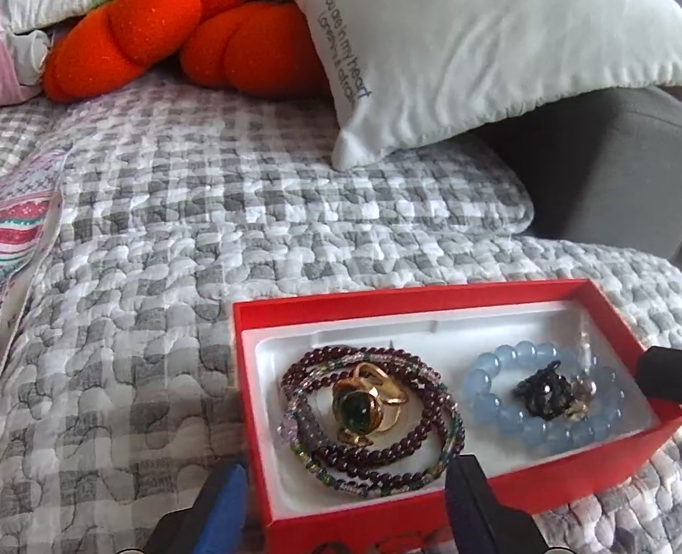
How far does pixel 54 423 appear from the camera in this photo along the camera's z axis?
190 mm

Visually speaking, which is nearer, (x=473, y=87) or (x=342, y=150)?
(x=473, y=87)

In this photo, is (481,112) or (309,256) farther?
(481,112)

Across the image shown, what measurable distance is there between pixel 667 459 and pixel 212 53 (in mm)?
632

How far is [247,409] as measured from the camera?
14.9 cm

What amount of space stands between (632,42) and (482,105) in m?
0.161

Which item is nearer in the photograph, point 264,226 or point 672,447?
point 672,447

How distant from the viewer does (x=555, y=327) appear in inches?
8.67

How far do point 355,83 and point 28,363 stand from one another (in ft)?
1.112

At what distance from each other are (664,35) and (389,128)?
11.21 inches

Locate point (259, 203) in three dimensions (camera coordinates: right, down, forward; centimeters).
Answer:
(-6.5, -5.9, 37.8)

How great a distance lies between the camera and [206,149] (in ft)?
1.485

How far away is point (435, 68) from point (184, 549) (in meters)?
0.398

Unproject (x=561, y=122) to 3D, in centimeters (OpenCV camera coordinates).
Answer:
(20.5, -15.0, 40.2)

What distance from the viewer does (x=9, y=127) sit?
1.870 ft

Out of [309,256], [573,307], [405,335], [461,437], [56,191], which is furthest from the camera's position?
[56,191]

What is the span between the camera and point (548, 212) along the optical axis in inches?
16.96

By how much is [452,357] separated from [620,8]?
0.385 m

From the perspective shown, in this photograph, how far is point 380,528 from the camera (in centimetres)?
13.7

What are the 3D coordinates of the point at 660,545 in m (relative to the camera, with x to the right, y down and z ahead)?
(0.157, 0.126, 0.167)

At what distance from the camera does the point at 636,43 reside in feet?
1.103

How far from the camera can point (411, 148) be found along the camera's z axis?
0.489 metres

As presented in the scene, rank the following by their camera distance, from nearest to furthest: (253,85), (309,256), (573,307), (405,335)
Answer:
(405,335), (573,307), (309,256), (253,85)
